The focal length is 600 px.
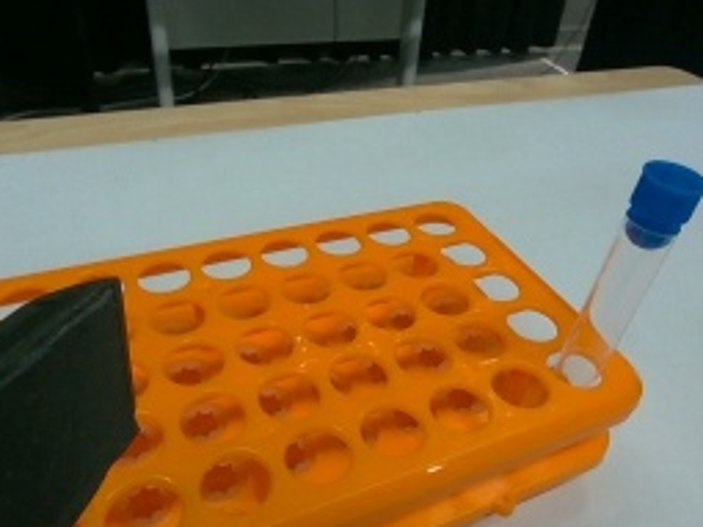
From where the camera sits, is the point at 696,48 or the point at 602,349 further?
the point at 696,48

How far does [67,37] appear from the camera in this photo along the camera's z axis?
1502 mm

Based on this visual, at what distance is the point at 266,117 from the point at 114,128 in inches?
4.53

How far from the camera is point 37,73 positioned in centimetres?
162.6

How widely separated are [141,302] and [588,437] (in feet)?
0.505

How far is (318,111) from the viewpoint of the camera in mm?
506

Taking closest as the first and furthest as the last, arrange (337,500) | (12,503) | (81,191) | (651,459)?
(12,503) → (337,500) → (651,459) → (81,191)

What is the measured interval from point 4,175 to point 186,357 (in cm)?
23.7

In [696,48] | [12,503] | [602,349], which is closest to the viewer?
[12,503]

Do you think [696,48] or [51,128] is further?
[696,48]

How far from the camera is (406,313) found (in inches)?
8.35

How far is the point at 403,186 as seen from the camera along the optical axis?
0.378 m

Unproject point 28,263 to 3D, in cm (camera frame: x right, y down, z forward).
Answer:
(-15.4, 0.0, 29.0)

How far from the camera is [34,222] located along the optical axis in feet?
1.041

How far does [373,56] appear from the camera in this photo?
2.384 metres

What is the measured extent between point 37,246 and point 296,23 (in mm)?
1607

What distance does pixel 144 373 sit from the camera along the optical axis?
0.182 metres

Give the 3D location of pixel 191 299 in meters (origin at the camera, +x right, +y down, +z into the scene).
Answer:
(-0.055, 0.012, 0.206)

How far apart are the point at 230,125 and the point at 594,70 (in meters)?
1.350

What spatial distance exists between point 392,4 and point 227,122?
1518 millimetres

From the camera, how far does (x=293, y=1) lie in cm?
170.8

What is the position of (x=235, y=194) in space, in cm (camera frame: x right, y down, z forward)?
(-6.8, -4.0, 35.5)

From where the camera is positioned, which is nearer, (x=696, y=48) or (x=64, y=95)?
(x=696, y=48)
